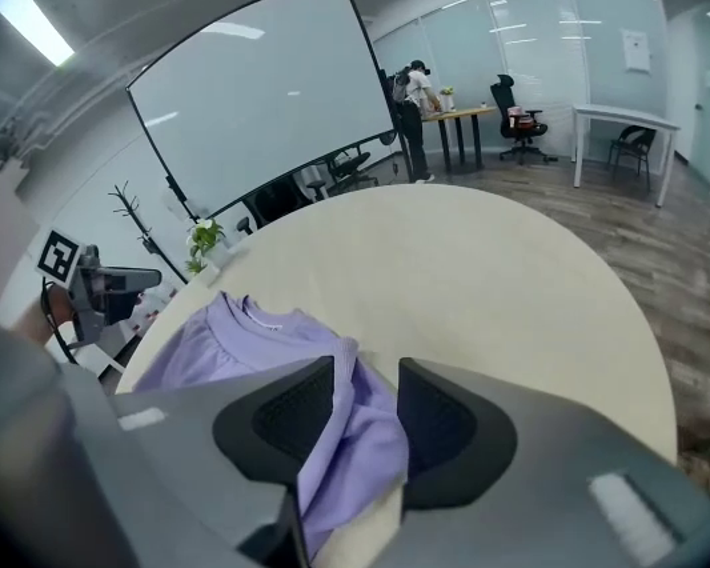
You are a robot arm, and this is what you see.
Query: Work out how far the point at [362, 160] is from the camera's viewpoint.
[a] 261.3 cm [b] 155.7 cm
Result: a
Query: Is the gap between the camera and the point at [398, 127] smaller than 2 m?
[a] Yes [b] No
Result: a
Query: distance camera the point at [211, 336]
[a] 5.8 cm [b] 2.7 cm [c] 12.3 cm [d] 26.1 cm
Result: d
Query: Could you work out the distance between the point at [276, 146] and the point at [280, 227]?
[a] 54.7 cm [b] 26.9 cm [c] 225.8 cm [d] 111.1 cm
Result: a
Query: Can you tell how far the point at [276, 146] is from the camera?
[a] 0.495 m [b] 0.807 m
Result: b
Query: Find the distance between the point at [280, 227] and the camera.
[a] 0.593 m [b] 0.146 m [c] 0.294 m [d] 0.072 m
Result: a
